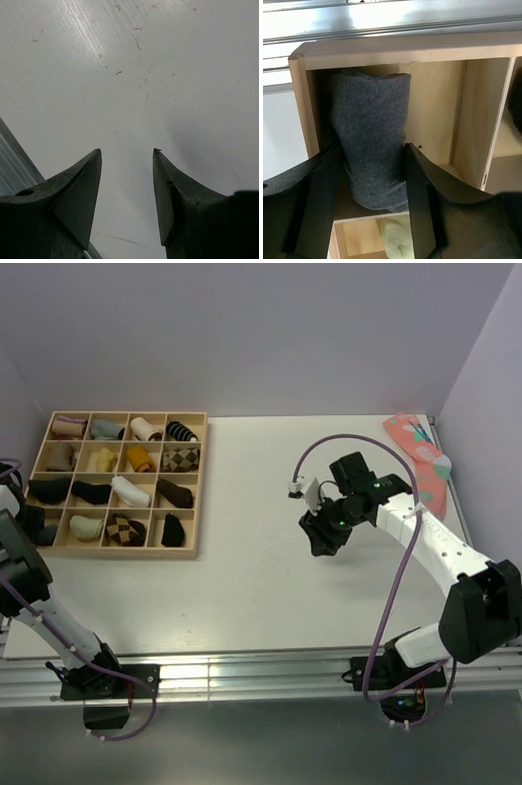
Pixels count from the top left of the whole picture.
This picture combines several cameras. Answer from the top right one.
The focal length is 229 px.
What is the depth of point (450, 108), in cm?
18.2
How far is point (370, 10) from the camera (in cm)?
14.6
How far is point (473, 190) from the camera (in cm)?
7.5
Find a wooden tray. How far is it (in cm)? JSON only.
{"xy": [430, 41], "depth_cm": 13.1}
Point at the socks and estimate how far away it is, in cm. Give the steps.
Pixel: (369, 136)
Endpoints: (339, 139), (404, 141)
Size in the image = sqrt((404 - 339)^2 + (141 - 139)^2) = 65 px
True size: about 3.7 cm
Distance = focal length * true size / size in the image = 229 * 3.7 / 65 = 13.0 cm
